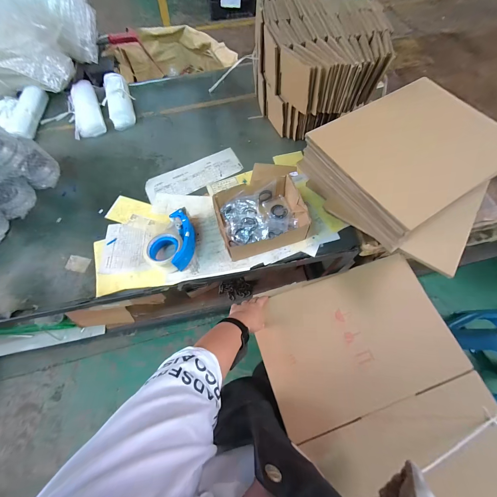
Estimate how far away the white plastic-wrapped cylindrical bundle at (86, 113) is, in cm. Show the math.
Edge pixels: (84, 80), (91, 137)
True size ≈ 20.4 cm
Size in the image = √((91 - 84)² + (137 - 80)²) = 57 px
Focal length ≈ 230 px
Distance from the camera = focal length × true size / size in the image = 230 × 20.4 / 57 = 82.3 cm
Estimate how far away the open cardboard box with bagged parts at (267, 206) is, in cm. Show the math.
Edge pixels: (217, 221), (301, 195)
True size ≈ 22.4 cm
Size in the image = √((301 - 217)² + (221 - 195)²) = 88 px
Distance from the camera = focal length × true size / size in the image = 230 × 22.4 / 88 = 58.5 cm
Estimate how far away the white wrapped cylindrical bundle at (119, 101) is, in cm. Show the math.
Edge pixels: (112, 72), (125, 129)
True size ≈ 20.4 cm
Size in the image = √((125 - 112)² + (129 - 72)²) = 58 px
Distance from the camera = focal length × true size / size in the image = 230 × 20.4 / 58 = 80.9 cm
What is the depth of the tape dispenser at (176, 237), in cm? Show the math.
Edge pixels: (179, 208), (179, 271)
True size ≈ 15.9 cm
Size in the image = 271 - 208 = 63 px
Distance from the camera = focal length × true size / size in the image = 230 × 15.9 / 63 = 58.0 cm
